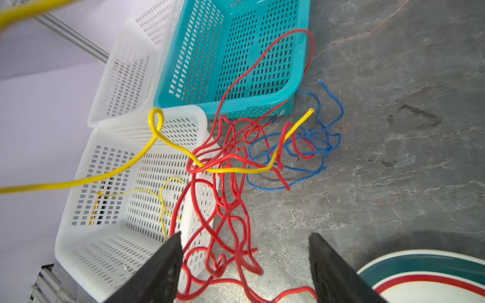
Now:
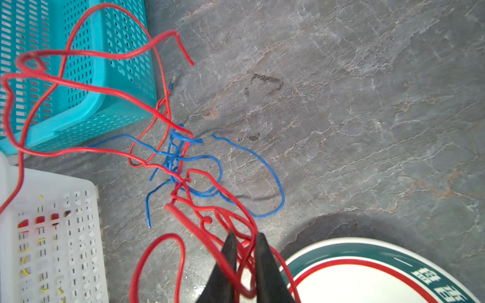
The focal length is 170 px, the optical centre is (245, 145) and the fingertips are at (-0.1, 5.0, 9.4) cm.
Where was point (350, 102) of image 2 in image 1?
out of view
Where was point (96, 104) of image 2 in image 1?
[289, 95]
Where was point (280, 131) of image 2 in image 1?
[424, 167]
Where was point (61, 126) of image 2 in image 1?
[254, 105]
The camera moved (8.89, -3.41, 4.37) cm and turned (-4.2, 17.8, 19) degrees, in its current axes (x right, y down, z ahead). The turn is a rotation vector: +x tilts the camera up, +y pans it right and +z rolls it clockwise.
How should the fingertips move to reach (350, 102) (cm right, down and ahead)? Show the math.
Match in image 1: out of view, so can't triangulate
Depth ≈ 18.8 cm
Right of the camera ≈ 11.6 cm
Down from the camera ≈ -4.5 cm
From the fingertips = (right, down, depth) - fingertips = (11.6, -4.5, 18.8) - (-0.1, 5.0, 9.4) = (11.7, -9.5, 9.4) cm
Between the fingers? no
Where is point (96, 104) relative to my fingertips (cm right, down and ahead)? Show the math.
Match in image 1: (289, 95)
Lens distortion: small
Corrected for the turn = (289, 95) rotated by (4.2, -17.8, -19) degrees = (216, 79)
Disparity in x = 216 - 96 = 120 px
Pixels from centre = 216 - 245 = -29 px
Depth = (focal length * move right - pixels from centre * move ahead) / disparity = (170 * 8.89 - (-29) * 4.37) / 120 = (1511.3 - (-126.73)) / 120 = 1638.03 / 120 = 13.7 cm
Right of the camera ≈ -12.0 cm
Down from the camera ≈ -3.1 cm
From the fingertips = (right, down, depth) - fingertips = (-12.0, -3.1, 13.7) - (-0.1, 5.0, 9.4) = (-11.9, -8.1, 4.3) cm
Between the fingers? no
